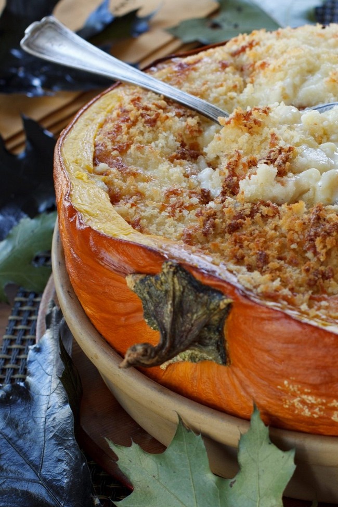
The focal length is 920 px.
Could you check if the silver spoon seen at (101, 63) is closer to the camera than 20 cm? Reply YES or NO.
NO
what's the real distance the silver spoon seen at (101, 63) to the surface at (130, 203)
12.8 cm
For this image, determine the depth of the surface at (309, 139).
42.4 cm
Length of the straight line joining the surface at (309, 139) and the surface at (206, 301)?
10.0 cm
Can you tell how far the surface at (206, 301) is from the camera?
37.8 cm
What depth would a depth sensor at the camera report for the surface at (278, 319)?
37.1 cm
